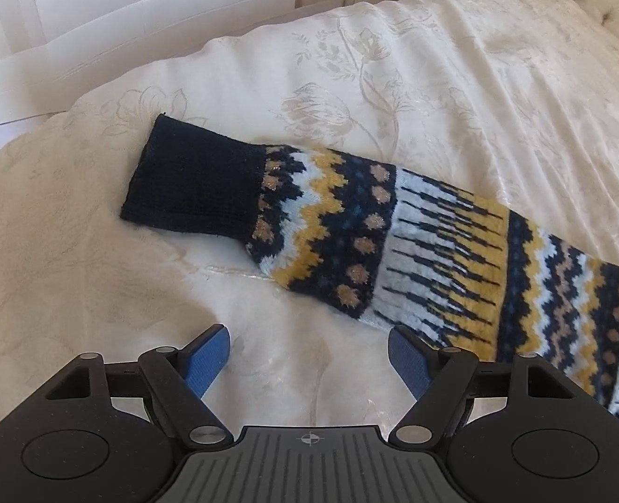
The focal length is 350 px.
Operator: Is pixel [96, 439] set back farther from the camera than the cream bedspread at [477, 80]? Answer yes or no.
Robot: no
